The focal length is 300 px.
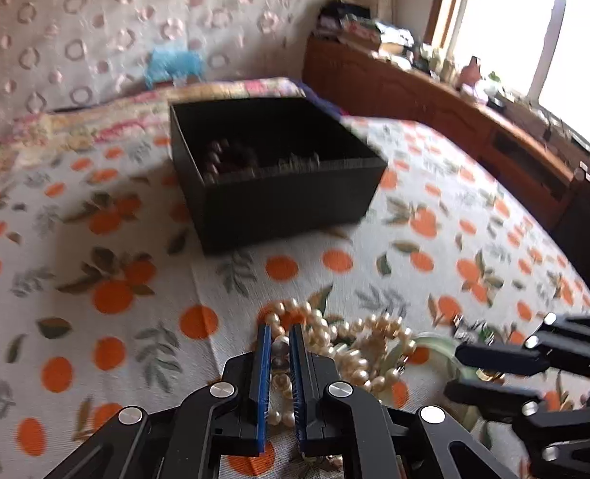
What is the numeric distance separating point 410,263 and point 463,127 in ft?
4.25

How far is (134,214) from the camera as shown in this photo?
195mm

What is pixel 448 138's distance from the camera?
4.079 ft

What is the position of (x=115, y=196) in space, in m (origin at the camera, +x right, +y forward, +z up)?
(-0.142, 0.205, 0.036)

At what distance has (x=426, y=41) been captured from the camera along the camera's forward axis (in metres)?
1.50

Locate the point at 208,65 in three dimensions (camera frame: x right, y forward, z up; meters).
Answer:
(-0.568, 1.706, 1.190)

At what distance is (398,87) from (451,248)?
1511 millimetres

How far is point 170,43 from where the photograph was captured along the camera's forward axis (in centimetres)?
148.9

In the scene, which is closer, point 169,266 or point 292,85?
point 169,266

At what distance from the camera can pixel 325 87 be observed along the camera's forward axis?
1.92 m

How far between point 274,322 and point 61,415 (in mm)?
127

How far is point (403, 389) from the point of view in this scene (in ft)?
0.46

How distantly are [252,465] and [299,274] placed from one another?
0.375 feet

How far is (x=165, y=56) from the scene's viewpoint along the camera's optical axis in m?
1.52

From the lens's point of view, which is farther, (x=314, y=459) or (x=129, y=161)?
(x=129, y=161)

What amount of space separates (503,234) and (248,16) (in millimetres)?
2039

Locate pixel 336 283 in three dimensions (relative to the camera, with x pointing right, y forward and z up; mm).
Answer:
(26, 184, -28)

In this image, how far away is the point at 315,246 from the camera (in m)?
0.20

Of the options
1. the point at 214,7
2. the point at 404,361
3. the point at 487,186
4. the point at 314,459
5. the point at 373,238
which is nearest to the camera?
the point at 314,459

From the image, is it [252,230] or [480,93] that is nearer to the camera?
[252,230]

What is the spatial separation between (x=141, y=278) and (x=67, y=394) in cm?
8.3

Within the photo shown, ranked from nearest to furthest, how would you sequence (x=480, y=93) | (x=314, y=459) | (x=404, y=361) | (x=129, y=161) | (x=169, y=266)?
(x=314, y=459) < (x=404, y=361) < (x=169, y=266) < (x=129, y=161) < (x=480, y=93)

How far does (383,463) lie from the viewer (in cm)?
4.9
